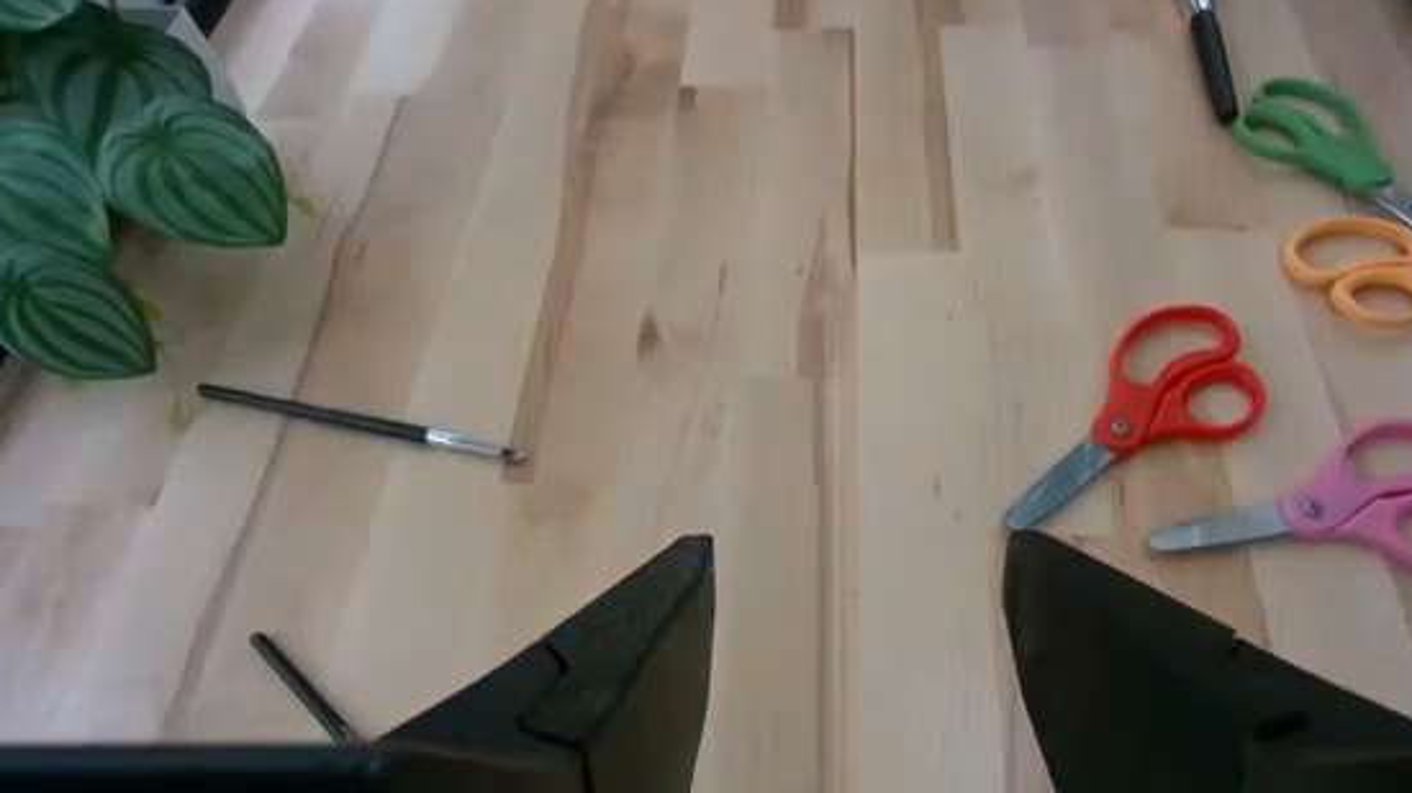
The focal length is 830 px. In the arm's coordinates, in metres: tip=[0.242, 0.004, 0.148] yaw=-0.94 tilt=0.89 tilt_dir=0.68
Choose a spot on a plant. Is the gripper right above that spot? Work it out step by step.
Plant: at (98, 134)
Spot straight below the gripper: (855, 764)
Error right in the image ≈ -0.274 m
Error up in the image ≈ 0.210 m
Image right, in the arm's axes = (cos(yaw), sin(yaw)) = (cos(-0.94), sin(-0.94)) = (0.590, -0.808)
Image up, in the arm's axes = (-sin(yaw), cos(yaw)) = (0.808, 0.590)
Move = error right * image right + error up * image up = -0.274 * (0.590, -0.808) + 0.210 * (0.808, 0.590) = (0.008, 0.345) m
Target = tip + move = (0.242, 0.004) + (0.008, 0.345) = (0.250, 0.349) m
Distance to move = sqrt(0.008^2 + 0.345^2) = 0.345 m
Lined up (within 0.02 m)? 0.345 >= 0.02, so no
